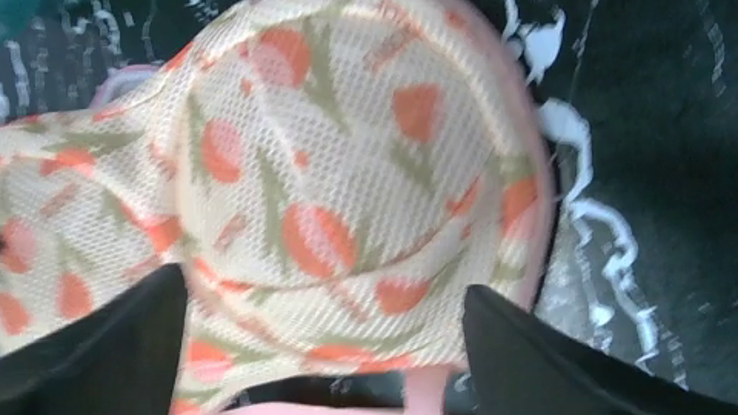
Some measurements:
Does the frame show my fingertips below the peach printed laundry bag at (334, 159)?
yes
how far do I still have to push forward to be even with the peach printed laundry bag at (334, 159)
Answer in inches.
2.6
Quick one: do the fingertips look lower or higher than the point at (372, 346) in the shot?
higher
